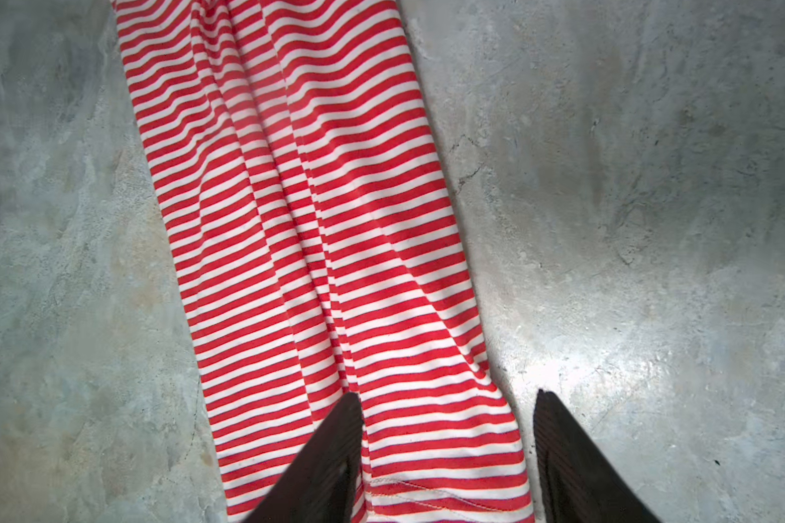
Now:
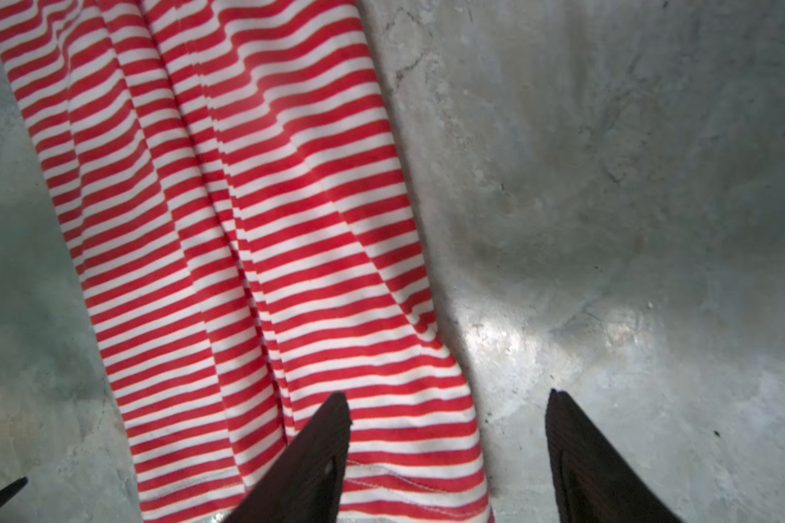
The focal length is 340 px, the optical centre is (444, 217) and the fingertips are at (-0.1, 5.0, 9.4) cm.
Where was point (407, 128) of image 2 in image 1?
[467, 220]
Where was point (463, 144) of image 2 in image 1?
[510, 232]
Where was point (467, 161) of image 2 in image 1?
[514, 245]
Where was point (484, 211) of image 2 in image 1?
[527, 283]
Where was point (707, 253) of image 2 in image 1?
[699, 319]
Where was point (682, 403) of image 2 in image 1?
[687, 437]
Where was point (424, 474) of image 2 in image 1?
[481, 496]
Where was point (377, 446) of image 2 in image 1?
[441, 473]
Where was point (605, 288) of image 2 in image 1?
[623, 344]
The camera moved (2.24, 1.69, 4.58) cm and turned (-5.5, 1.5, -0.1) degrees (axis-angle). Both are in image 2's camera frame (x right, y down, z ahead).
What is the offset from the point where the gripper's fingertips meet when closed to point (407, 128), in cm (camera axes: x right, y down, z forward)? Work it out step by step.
Same point in image 1: (467, 220)
Lens distortion: small, but non-square pixels can throw off triangulation
Depth ≈ 13.7 cm
Right of the camera ≈ -1.5 cm
Down from the camera ≈ -3.3 cm
Offset = (right, down, depth) - fingertips = (-1.5, -3.3, 13.7) - (-0.1, 5.0, 9.4) = (-1.4, -8.3, 4.3) cm
Between the fingers? no
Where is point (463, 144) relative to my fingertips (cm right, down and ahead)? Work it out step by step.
Same point in image 1: (510, 232)
Lens distortion: small, but non-square pixels can throw off triangulation
Depth ≈ 13.1 cm
Right of the camera ≈ 0.7 cm
Down from the camera ≈ -2.6 cm
Offset = (right, down, depth) - fingertips = (0.7, -2.6, 13.1) - (-0.1, 5.0, 9.4) = (0.8, -7.6, 3.7) cm
Between the fingers? no
